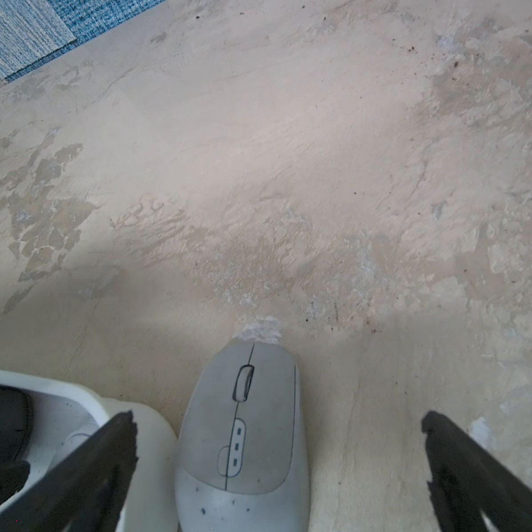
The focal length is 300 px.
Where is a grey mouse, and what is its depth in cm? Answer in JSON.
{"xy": [241, 471], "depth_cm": 13.6}
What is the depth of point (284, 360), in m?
0.168
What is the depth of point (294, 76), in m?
0.275
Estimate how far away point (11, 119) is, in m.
0.390
